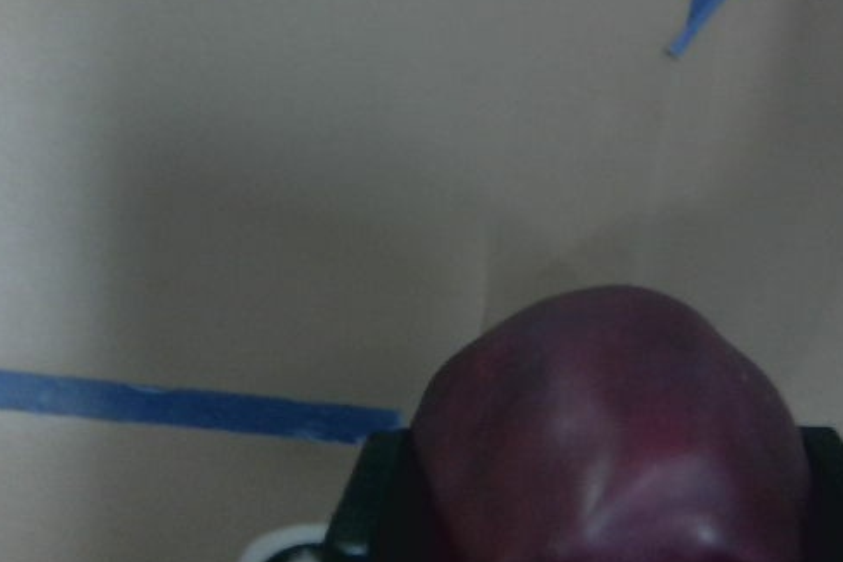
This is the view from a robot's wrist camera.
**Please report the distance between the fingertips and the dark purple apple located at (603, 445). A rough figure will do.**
0.03 m

